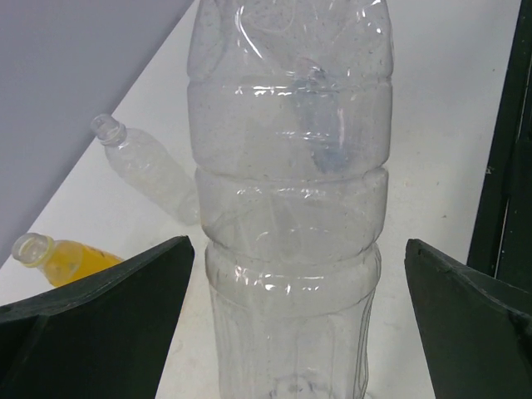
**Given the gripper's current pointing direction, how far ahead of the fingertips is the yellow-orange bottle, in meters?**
0.092 m

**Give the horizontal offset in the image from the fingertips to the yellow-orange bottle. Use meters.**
left by 0.231 m

